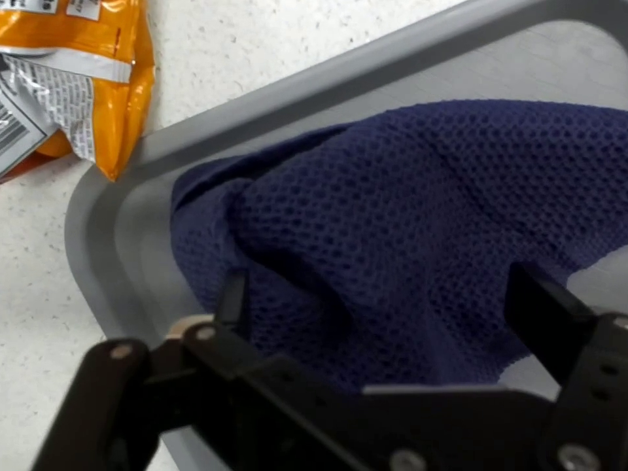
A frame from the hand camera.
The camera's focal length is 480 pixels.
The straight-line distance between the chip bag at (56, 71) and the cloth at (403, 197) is 6 inches.
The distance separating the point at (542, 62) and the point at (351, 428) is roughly 8 inches.
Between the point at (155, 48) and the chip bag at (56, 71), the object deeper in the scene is the point at (155, 48).
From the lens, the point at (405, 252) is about 7 inches away.
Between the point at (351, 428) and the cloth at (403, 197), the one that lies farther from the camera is the cloth at (403, 197).
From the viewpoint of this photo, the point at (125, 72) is 8 inches away.
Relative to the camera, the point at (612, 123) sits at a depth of 8 inches.
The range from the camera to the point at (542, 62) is 9 inches.
